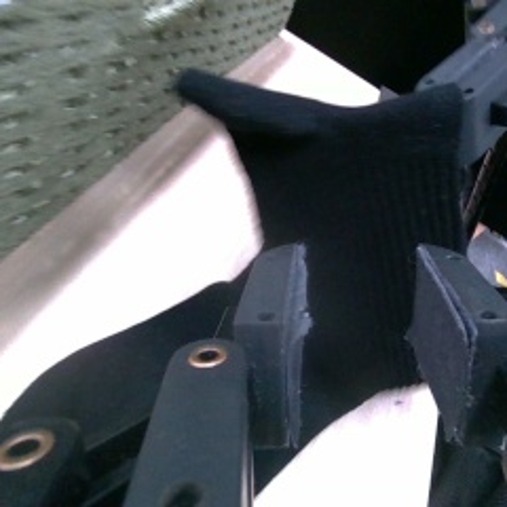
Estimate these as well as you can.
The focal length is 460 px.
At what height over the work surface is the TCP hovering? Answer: The drop is 9.6 centimeters.
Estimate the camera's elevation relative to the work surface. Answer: It's 17.4 centimeters up.
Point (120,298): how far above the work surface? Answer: Its height is 0.0 centimeters.
